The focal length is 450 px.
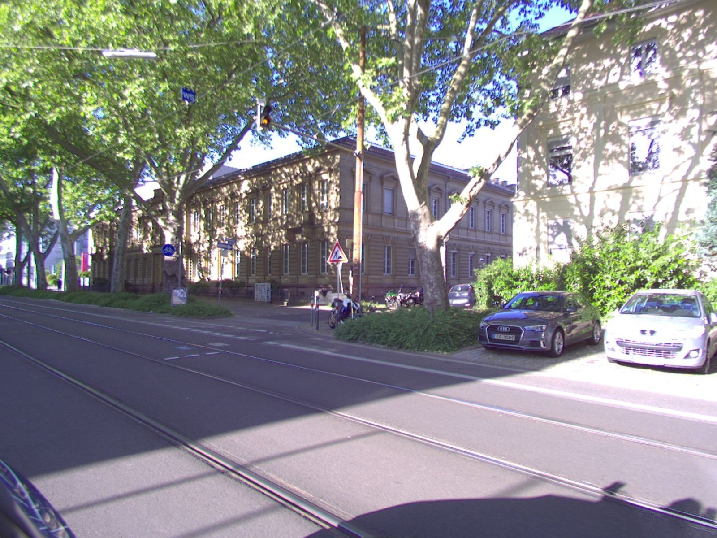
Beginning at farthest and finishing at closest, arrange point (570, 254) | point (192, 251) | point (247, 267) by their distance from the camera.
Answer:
point (192, 251)
point (247, 267)
point (570, 254)

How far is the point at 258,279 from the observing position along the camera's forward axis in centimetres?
3698

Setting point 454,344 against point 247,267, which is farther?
point 247,267

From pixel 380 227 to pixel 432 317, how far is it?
70.9 feet

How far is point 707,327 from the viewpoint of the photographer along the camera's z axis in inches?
305

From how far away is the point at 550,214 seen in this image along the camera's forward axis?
20.6 metres

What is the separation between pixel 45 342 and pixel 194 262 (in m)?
35.3

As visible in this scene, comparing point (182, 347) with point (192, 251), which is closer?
point (182, 347)

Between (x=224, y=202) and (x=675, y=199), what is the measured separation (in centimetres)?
3441

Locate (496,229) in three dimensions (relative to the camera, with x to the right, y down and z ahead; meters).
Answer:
(13.39, -3.74, 42.92)

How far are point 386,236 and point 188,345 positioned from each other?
22986 mm

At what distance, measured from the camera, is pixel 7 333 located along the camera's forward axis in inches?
539

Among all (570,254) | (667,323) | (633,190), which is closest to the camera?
(667,323)

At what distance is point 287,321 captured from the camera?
18.9 metres

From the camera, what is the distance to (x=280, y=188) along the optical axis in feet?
113

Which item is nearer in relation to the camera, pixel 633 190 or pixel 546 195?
pixel 633 190

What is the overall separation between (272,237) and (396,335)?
25.4 meters

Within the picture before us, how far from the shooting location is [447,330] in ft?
35.3

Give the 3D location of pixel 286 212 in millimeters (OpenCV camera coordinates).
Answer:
(-5581, -4265, 34821)

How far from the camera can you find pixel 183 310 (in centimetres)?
2104

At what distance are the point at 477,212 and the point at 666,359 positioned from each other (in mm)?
34268

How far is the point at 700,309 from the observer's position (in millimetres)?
9702

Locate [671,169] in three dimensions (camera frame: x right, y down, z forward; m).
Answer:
(12.56, -3.87, 17.44)
